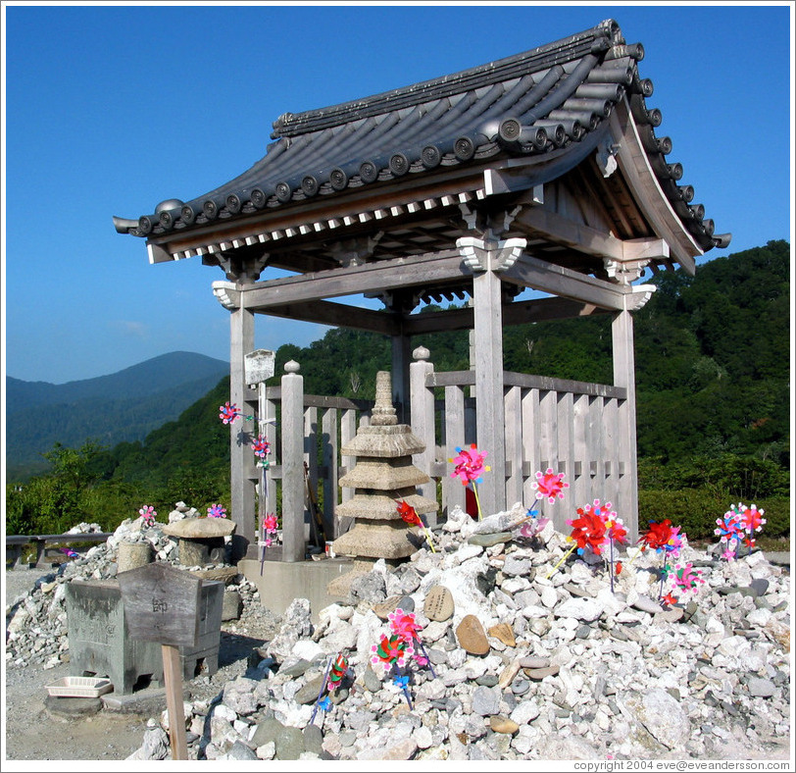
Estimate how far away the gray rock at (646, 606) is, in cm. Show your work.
Edge pixels: (634, 599), (662, 612)
True size: about 18.9 cm
Apparent size = sqrt((662 - 634)^2 + (612 - 599)^2) = 31 px
Focal length: about 830 px
Distance = focal length * true size / apparent size = 830 * 18.9 / 31 = 506.0 cm
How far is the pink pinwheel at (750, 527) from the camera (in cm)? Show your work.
Edge pixels: (740, 504), (750, 551)
True size: about 36.0 cm
Apparent size = sqrt((750 - 740)^2 + (551 - 504)^2) = 48 px
Distance = focal length * true size / apparent size = 830 * 36.0 / 48 = 622.5 cm
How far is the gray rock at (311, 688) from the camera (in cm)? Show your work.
Edge pixels: (297, 703), (323, 677)
True size: about 20.6 cm
Apparent size = sqrt((323 - 297)^2 + (703 - 677)^2) = 37 px
Distance = focal length * true size / apparent size = 830 * 20.6 / 37 = 462.1 cm
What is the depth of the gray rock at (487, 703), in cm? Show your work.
Edge pixels: (483, 686), (483, 716)
True size: about 16.2 cm
Apparent size = 716 - 686 = 30 px
Distance = focal length * true size / apparent size = 830 * 16.2 / 30 = 448.2 cm
